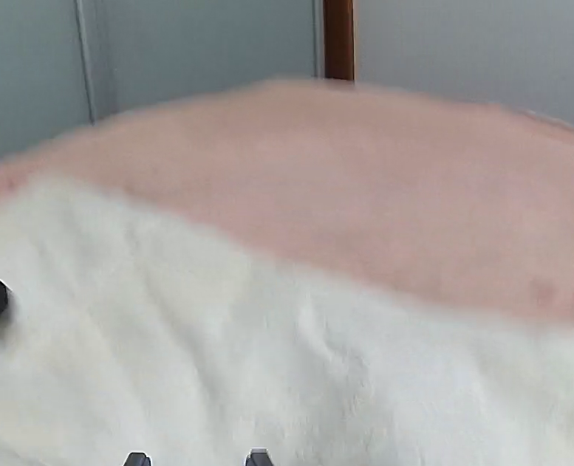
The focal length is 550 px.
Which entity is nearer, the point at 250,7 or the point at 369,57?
the point at 250,7

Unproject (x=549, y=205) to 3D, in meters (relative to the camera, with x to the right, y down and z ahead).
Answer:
(0.207, -0.029, 0.403)

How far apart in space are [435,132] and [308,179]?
0.199 metres

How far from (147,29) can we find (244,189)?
0.773 meters

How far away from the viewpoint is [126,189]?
1.324ft

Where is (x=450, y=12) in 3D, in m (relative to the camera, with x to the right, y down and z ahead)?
(0.439, -0.591, 1.345)

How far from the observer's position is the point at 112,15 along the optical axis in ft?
3.136

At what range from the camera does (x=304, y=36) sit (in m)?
1.464

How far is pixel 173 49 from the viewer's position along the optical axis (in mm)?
1103

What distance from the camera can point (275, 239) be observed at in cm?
33.1

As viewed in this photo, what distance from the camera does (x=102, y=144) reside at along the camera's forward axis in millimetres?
499

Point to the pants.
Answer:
(279, 361)

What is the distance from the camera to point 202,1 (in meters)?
1.139

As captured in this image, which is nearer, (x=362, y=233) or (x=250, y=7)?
(x=362, y=233)

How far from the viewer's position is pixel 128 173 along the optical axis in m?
0.432

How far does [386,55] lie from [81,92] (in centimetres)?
89.1

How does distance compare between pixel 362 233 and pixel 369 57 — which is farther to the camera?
pixel 369 57
